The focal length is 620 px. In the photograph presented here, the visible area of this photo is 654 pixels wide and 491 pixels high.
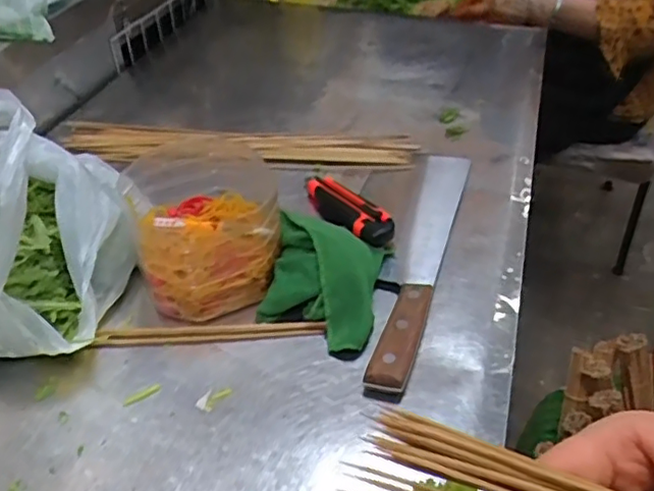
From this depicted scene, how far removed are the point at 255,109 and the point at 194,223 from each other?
1.663 ft

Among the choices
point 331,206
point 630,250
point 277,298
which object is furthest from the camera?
point 630,250

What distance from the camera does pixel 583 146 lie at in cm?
128.8

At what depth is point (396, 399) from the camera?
47.8cm

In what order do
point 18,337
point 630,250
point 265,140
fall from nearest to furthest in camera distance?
point 18,337 → point 265,140 → point 630,250

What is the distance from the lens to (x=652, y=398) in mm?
913

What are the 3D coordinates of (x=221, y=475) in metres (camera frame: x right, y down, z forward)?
(-0.074, 0.162, 0.439)

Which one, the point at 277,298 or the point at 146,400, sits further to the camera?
the point at 277,298

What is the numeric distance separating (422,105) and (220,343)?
1.441ft

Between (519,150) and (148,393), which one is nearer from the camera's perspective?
(148,393)

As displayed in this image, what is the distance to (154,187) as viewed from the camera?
0.602 metres

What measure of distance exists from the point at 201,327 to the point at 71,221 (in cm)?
14.1

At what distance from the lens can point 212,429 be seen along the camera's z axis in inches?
18.44

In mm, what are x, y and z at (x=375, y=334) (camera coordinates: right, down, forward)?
(42, 77, 537)

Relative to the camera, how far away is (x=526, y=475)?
7.86 inches

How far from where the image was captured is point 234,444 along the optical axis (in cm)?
45.6

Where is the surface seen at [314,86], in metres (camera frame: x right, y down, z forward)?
(-0.019, -0.237, 0.929)

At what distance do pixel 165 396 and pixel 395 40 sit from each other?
67.6cm

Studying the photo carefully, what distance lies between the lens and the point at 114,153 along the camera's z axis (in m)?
0.724

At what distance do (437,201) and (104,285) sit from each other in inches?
13.25

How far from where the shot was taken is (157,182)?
600 millimetres

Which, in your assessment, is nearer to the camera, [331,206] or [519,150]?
[331,206]

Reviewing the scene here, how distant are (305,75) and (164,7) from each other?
23.6cm
